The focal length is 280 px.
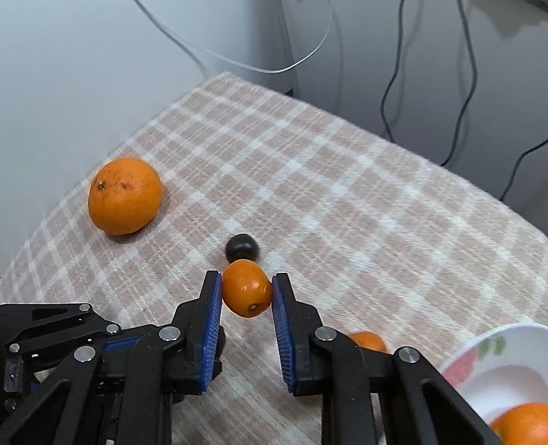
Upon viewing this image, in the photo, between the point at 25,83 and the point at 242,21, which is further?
the point at 242,21

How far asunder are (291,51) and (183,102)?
0.25m

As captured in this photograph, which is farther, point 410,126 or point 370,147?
point 410,126

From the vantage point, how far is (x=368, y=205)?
21.0cm

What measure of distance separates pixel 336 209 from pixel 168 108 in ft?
0.86

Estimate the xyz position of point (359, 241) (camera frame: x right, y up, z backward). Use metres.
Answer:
(0.062, -0.014, -0.196)

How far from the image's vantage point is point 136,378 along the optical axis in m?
0.06

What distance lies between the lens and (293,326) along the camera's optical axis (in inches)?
3.38

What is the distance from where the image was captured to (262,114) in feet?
0.94

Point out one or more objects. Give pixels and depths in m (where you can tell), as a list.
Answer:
- small orange kumquat (247, 292): 0.117 m
- checked cloth (376, 217): 0.204 m
- large orange (124, 194): 0.199 m
- white flowered bowl (512, 358)

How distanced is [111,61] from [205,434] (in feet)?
1.23

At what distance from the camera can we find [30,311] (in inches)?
4.51

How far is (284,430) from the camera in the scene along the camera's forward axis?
136mm

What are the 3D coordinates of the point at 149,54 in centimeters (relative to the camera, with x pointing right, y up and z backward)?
(-15.2, 21.2, -28.1)

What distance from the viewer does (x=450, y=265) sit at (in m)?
0.17

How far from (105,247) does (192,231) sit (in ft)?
0.30

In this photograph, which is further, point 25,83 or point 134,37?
point 134,37

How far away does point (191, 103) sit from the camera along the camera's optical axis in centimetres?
32.6
